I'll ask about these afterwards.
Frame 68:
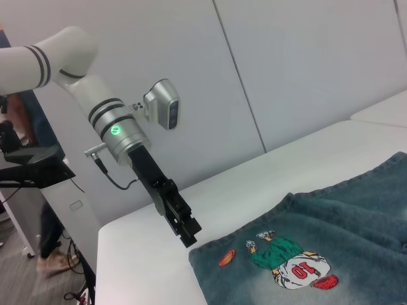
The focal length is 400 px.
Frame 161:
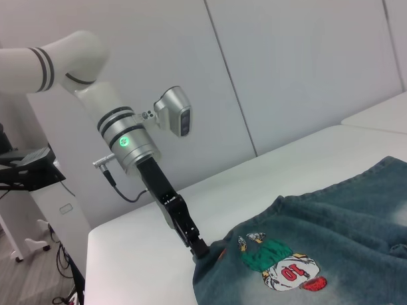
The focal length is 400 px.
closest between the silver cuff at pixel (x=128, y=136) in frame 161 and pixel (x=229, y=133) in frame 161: silver cuff at pixel (x=128, y=136) in frame 161
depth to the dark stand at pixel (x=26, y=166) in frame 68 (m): 1.424
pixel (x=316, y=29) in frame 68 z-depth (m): 0.887
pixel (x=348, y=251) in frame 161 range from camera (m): 0.429
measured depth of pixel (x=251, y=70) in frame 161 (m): 0.883
